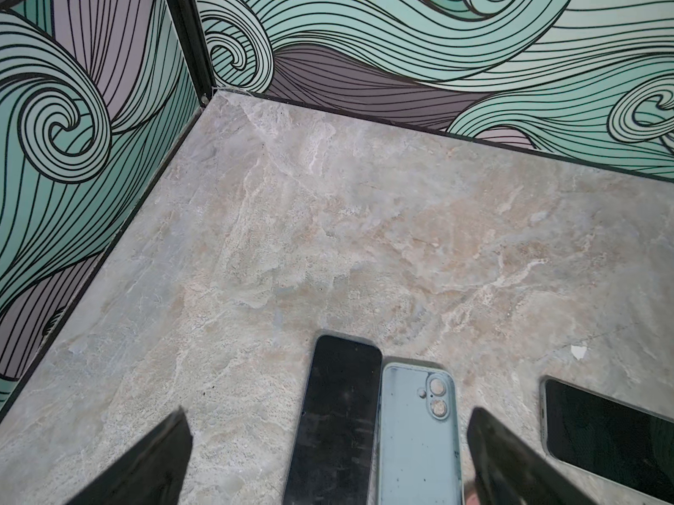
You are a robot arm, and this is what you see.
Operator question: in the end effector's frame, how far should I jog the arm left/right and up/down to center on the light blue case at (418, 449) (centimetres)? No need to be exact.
Right by 9 cm, down by 18 cm
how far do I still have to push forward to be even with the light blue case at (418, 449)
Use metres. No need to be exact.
0.10 m
